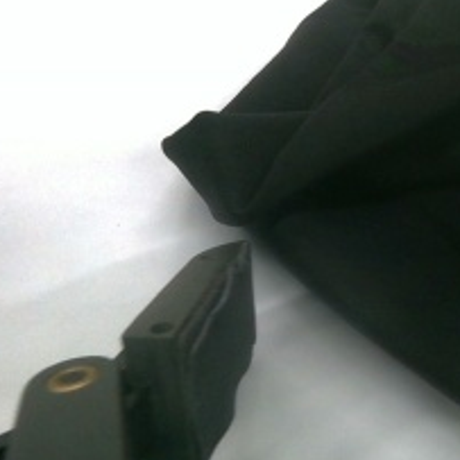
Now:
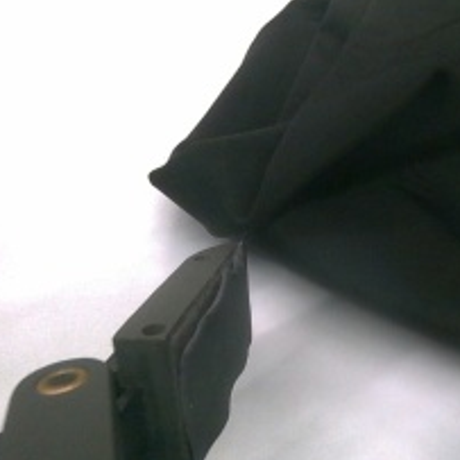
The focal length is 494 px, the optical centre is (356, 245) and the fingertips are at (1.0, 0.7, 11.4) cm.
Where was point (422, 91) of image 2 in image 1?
out of view
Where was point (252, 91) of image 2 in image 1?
[288, 76]
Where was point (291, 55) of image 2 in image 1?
[331, 47]
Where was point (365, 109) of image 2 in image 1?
[402, 110]
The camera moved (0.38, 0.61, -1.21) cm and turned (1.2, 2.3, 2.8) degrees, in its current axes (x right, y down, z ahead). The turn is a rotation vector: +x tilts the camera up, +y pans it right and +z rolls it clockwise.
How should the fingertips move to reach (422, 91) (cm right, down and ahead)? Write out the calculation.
In image 1: out of view, so can't triangulate
Estimated depth ≈ 14.7 cm
Right of the camera = (x - centre x) * depth / focal length = (422 - 356) * 14.7 / 494 = 2.0 cm
Down from the camera = (y - centre y) * depth / focal length = (91 - 245) * 14.7 / 494 = -4.6 cm
Offset = (right, down, depth) - fingertips = (2.0, -4.6, 14.7) - (1.0, 0.7, 11.4) = (1.0, -5.3, 3.3) cm
Is that point where the fingertips would close? no
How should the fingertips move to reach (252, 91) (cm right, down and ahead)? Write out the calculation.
In image 1: (288, 76)
Lens distortion: small
Without the rotation = (288, 76) rotated by (-1.2, -2.3, -2.8) degrees = (260, 90)
Parallax in x = 260 - 252 = 8 px, too small to triangulate
Estimated depth ≈ 16.5 cm
Right of the camera = (x - centre x) * depth / focal length = (252 - 356) * 16.5 / 494 = -3.5 cm
Down from the camera = (y - centre y) * depth / focal length = (91 - 245) * 16.5 / 494 = -5.1 cm
Offset = (right, down, depth) - fingertips = (-3.5, -5.1, 16.5) - (1.0, 0.7, 11.4) = (-4.5, -5.8, 5.1) cm
Is that point where the fingertips would close? no
